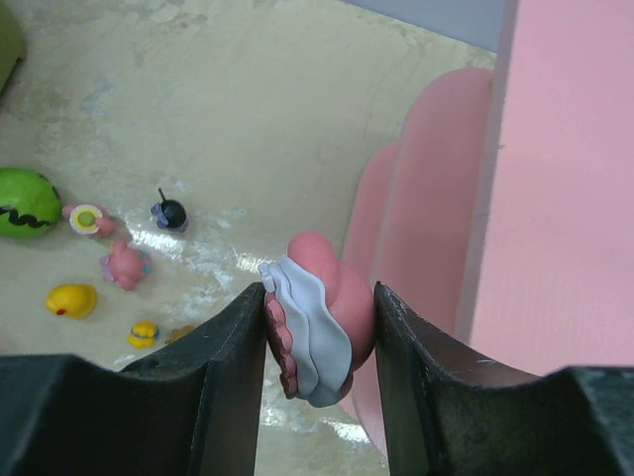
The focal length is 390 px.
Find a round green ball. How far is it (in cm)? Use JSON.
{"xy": [30, 198], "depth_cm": 41.5}
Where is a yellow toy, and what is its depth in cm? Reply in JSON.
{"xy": [73, 301], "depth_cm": 42.4}
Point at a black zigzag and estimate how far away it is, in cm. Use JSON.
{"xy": [16, 218], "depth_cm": 40.9}
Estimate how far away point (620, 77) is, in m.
0.21
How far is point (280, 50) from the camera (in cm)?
57.5
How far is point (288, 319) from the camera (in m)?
0.12
